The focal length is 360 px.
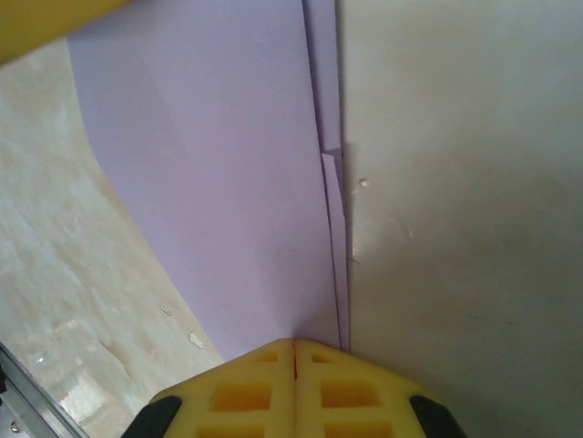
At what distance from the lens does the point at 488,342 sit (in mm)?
66

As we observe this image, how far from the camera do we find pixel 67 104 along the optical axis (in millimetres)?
129

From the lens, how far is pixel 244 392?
72 mm

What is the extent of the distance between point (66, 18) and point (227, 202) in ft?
0.162

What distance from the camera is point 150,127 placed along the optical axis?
103 mm

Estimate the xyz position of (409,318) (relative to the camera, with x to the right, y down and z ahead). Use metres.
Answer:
(0.024, 0.020, 0.074)

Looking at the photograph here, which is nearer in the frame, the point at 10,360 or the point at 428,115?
the point at 428,115

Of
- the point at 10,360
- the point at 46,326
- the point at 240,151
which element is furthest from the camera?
the point at 10,360

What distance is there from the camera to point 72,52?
0.117m

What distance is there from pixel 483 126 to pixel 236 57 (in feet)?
0.173

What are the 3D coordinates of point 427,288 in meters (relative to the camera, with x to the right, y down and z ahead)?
(0.027, 0.013, 0.070)

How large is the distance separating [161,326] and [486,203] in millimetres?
114

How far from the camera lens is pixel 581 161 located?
0.170 feet

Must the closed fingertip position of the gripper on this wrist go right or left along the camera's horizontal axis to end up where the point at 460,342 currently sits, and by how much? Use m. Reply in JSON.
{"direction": "right", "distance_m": 0.032}

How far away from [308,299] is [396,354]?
2.3 cm

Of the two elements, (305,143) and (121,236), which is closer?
(305,143)

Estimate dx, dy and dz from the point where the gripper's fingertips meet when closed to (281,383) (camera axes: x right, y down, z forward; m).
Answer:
(-0.003, -0.005, -0.025)

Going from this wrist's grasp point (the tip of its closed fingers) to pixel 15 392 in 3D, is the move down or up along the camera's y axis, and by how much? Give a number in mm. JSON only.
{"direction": "down", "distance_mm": 100}

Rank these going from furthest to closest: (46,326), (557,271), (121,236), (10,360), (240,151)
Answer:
(10,360)
(46,326)
(121,236)
(240,151)
(557,271)

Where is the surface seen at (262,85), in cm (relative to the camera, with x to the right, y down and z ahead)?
(-0.6, -3.0, 7.7)

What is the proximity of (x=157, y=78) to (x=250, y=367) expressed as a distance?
0.078 metres

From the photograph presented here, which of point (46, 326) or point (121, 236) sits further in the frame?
point (46, 326)

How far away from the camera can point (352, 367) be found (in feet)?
0.245

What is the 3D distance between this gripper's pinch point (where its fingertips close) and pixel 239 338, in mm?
20

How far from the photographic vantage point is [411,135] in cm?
6.4

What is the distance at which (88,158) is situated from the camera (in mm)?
130
